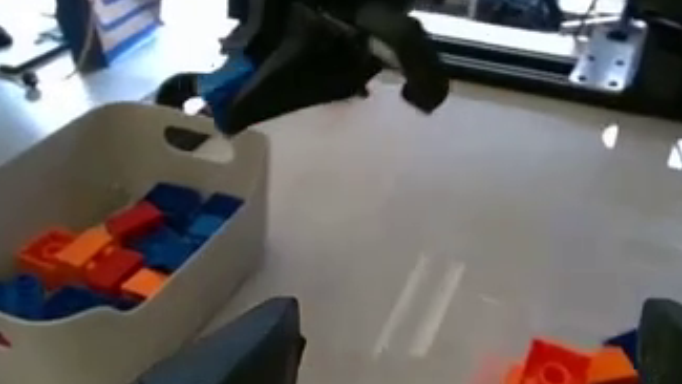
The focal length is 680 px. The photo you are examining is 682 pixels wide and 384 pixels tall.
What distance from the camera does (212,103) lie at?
0.39 metres

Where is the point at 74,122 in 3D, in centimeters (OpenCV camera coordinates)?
(-17.4, -4.5, 45.9)

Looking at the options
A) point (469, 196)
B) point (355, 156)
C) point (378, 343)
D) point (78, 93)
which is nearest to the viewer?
point (378, 343)

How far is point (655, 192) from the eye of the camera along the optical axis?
0.53m

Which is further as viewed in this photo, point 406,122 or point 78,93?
point 78,93

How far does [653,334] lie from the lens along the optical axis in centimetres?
9.7

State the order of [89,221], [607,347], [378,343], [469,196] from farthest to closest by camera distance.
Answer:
[469,196] > [89,221] > [378,343] > [607,347]

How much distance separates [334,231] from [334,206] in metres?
0.03

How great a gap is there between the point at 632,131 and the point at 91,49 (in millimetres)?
2695

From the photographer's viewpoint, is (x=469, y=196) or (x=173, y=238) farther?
(x=469, y=196)

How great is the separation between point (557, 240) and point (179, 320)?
10.52 inches

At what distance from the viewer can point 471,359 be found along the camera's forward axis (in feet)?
1.28

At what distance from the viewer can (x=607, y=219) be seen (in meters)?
0.50

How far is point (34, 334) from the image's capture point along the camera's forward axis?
31.1cm

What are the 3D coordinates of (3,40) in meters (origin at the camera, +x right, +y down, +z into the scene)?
(-1.446, -0.646, 3.034)

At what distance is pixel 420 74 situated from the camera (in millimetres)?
325

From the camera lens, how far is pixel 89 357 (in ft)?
1.08

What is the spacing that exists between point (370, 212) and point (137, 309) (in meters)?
0.21

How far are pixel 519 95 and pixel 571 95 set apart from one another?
0.05 meters

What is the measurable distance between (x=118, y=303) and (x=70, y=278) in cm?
4.2

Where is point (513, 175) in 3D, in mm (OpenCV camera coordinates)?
(142, -14, 551)

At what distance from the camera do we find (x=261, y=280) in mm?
453

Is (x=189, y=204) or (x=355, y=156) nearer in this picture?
(x=189, y=204)
